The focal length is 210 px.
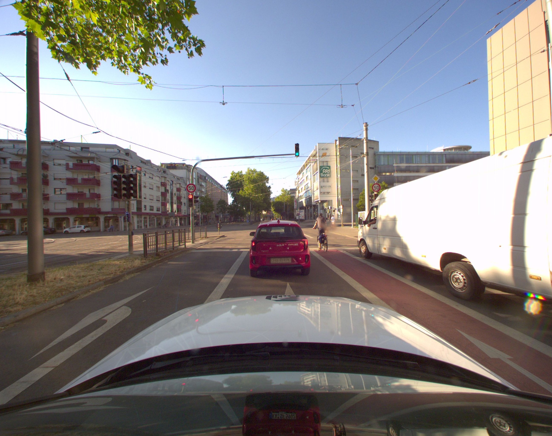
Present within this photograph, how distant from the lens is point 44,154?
15.7 ft

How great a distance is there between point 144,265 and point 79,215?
48149 mm

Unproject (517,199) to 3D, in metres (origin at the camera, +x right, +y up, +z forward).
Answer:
(3.44, 0.24, 2.99)

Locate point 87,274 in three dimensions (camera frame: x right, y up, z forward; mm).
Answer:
(-4847, -1449, 5214)

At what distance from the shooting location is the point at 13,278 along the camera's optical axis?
17.2 ft

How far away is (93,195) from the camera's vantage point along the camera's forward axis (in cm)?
3929

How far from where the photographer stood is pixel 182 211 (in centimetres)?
7396

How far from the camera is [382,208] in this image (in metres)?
6.61

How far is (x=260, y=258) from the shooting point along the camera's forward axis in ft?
16.9

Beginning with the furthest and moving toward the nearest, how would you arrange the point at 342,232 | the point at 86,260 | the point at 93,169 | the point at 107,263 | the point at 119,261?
the point at 93,169 → the point at 342,232 → the point at 86,260 → the point at 119,261 → the point at 107,263

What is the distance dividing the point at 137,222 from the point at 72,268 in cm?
4850

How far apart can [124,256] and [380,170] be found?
6893cm

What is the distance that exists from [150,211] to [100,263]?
53.2m

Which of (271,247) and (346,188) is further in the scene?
(346,188)

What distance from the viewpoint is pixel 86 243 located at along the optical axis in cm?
1709

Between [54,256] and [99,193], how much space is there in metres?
39.3

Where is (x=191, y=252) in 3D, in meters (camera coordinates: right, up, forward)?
(-4.11, -1.63, 9.61)

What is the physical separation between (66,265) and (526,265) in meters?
11.7

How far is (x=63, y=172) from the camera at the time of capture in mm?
39606

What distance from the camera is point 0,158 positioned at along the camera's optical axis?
3771 cm

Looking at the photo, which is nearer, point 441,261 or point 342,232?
point 441,261

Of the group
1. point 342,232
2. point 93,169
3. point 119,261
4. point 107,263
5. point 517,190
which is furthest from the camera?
point 93,169

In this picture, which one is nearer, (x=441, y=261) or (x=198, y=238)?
(x=441, y=261)
